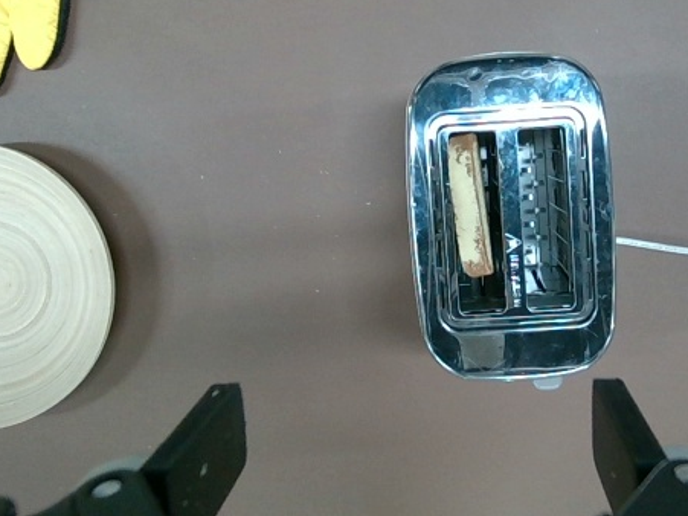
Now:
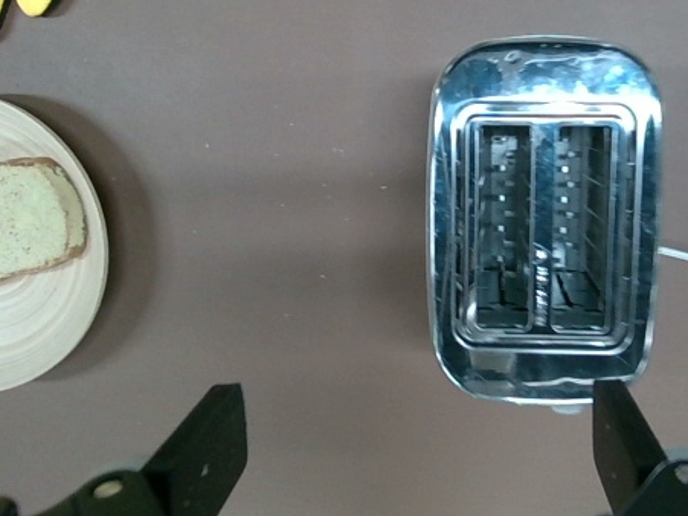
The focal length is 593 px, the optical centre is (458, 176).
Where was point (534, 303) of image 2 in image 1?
[510, 288]
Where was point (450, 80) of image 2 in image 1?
[420, 96]
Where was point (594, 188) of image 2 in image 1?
[558, 186]
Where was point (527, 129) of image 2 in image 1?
[491, 135]
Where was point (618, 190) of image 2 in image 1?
[574, 181]
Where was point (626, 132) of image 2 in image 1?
[577, 130]
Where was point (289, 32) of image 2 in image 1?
[272, 68]
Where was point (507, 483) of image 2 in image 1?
[503, 473]
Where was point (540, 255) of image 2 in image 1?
[512, 244]
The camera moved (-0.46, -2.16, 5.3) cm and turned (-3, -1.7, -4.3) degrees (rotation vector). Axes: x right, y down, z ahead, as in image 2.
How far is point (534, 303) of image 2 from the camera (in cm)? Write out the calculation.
Match in image 1: (510, 288)
Lens distortion: small
Corrected for the turn = (510, 288) rotated by (3, 1.7, 4.3) degrees = (520, 261)
Shift in y = 261 - 303 = -42 px
Pixels from centre = 261 - 176 = 85 px
Depth = (focal length * move down - pixels from centre * move ahead) / shift = (593 * (-2.16) - 85 * 5.3) / (-42) = (-1280.88 - 450.5) / (-42) = -1731.38 / (-42) = 41.2 cm
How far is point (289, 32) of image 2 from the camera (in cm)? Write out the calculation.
Match in image 1: (272, 68)
Lens distortion: small
Corrected for the turn = (272, 68) rotated by (3, 1.7, 4.3) degrees = (299, 24)
Shift in x = 299 - 289 = 10 px
Pixels from centre = 299 - 458 = -159 px
Depth = (focal length * move right - pixels from centre * move ahead) / shift = (593 * (-0.46) - (-159) * 5.3) / 10 = (-272.78 - (-842.7)) / 10 = 569.92 / 10 = 57.0 cm
